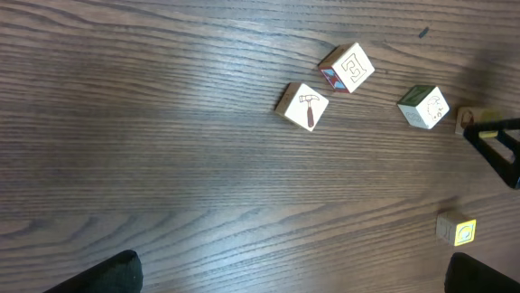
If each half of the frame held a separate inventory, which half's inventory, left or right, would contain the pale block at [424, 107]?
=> right
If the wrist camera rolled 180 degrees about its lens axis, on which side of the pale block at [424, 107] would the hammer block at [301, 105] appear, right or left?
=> right
